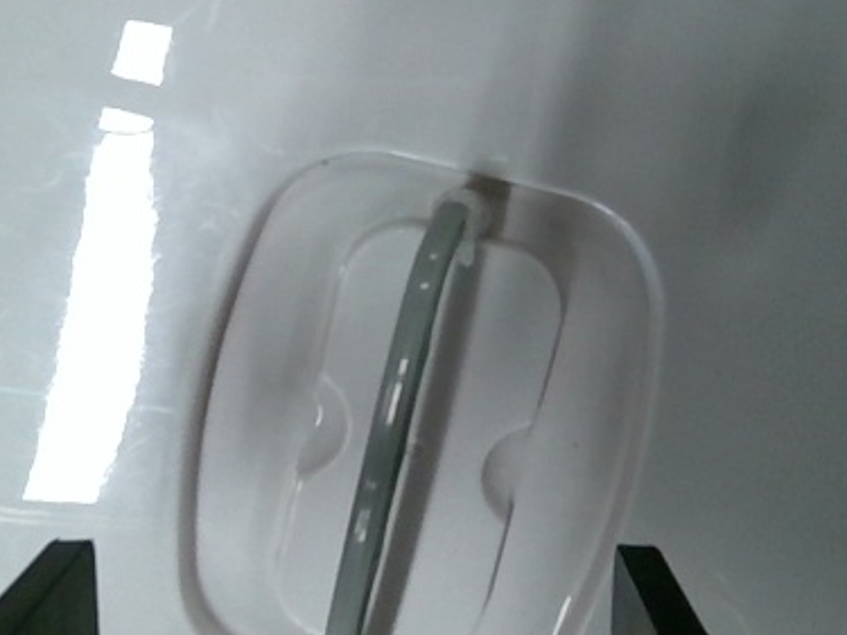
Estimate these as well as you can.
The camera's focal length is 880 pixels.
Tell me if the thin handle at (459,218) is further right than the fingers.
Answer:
yep
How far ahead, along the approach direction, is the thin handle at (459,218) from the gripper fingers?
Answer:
about 0.03 m
